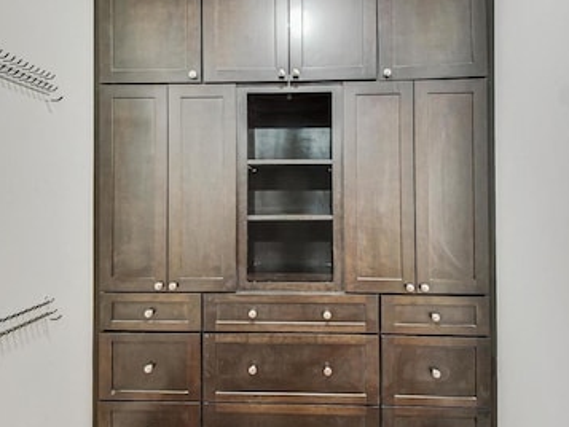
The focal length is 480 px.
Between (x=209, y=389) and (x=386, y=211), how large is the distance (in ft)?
4.00

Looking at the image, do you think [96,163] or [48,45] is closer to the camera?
[48,45]

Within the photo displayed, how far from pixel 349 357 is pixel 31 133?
168 cm

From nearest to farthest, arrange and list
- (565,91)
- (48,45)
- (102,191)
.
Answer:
(565,91), (48,45), (102,191)

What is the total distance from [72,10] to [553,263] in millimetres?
2256

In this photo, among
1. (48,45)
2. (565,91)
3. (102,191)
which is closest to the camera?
(565,91)

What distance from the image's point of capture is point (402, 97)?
2.28 metres

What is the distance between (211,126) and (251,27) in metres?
0.51

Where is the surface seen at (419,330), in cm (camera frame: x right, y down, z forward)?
(64, 56, 223)

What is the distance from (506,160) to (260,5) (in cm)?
135

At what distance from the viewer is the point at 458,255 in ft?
7.33

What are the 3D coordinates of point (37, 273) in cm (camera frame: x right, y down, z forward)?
(-96, 24, 185)

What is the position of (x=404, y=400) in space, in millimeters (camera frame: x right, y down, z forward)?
(569, 892, 2212)

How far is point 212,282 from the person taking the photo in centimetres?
231

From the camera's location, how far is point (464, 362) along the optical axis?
87.0 inches

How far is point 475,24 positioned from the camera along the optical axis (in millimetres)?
2266

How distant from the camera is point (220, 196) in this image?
232cm

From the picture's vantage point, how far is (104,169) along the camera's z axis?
234cm

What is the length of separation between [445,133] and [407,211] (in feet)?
1.34

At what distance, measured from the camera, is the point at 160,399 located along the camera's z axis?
2.29m

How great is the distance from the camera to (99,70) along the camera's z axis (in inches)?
93.3

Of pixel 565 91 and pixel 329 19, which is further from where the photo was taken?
pixel 329 19
